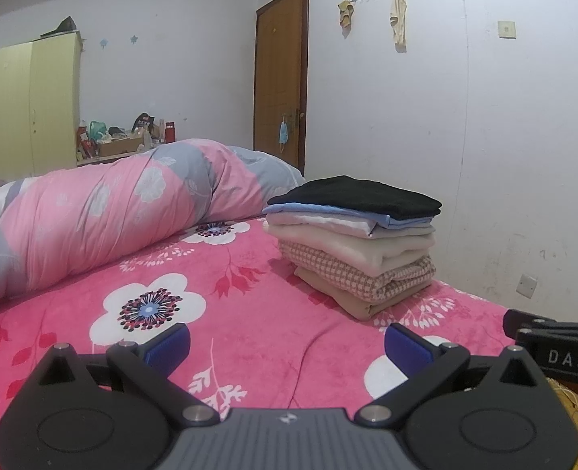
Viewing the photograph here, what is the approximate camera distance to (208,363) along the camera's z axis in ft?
1.355

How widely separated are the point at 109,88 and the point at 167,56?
0.583 meters

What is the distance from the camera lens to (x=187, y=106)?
94.48 inches

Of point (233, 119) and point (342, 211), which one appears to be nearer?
point (342, 211)

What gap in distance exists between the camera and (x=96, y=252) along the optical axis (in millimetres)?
634

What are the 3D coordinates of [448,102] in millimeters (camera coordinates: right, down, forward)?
(732, -623, 1146)

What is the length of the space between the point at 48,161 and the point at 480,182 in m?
2.588

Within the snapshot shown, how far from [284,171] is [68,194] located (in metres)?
0.741

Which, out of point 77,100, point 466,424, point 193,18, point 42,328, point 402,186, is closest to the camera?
point 466,424

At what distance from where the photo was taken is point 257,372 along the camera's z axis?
39.7cm

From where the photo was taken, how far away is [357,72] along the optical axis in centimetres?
158.1

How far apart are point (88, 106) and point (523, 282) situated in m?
3.107

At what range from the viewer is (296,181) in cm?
111.5

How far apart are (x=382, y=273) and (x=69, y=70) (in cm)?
231.0

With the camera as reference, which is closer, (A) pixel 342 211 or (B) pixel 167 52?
(A) pixel 342 211

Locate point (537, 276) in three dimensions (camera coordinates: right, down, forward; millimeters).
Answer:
(1029, 151, 913)

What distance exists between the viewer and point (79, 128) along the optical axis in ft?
5.853

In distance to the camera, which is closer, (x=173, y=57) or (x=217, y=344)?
(x=217, y=344)

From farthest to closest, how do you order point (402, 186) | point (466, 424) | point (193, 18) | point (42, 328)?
1. point (193, 18)
2. point (402, 186)
3. point (42, 328)
4. point (466, 424)

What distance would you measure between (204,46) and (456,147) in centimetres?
231.8

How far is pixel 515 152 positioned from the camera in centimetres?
92.5

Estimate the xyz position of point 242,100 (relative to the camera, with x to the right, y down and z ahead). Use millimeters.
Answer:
(-444, -1296, 2654)

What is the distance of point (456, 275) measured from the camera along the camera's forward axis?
4.202 feet
